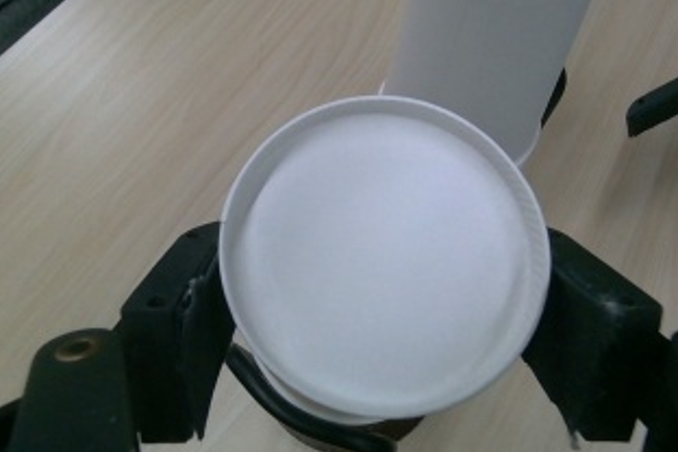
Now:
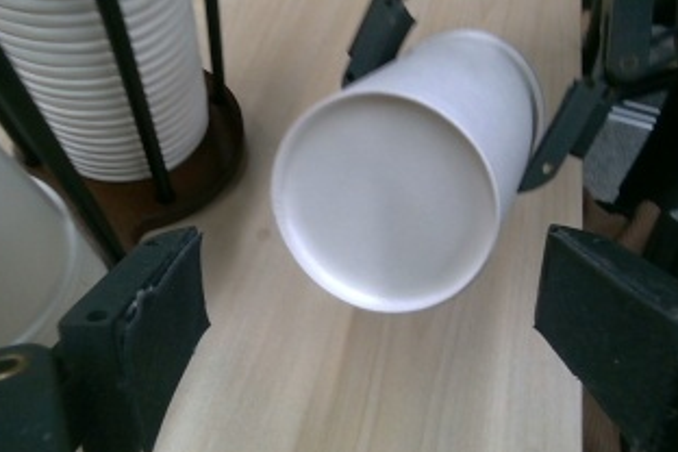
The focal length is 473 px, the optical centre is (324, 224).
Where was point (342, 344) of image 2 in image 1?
hidden
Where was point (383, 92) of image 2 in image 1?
moved
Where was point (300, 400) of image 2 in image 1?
[536, 450]
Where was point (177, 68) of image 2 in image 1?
hidden
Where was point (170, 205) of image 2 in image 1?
hidden
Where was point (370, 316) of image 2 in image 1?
hidden
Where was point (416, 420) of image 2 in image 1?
out of view
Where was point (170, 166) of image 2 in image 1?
hidden
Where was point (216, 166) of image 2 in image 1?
hidden
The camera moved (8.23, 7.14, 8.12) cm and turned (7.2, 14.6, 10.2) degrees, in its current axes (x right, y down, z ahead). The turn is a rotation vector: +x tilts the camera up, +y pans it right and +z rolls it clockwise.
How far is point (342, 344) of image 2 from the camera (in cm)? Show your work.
Same point in image 1: hidden, so can't triangulate
Estimated depth ≈ 19.6 cm
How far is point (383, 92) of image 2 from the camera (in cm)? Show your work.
Same point in image 1: it moved, so can't triangulate
Estimated depth ≈ 10.2 cm
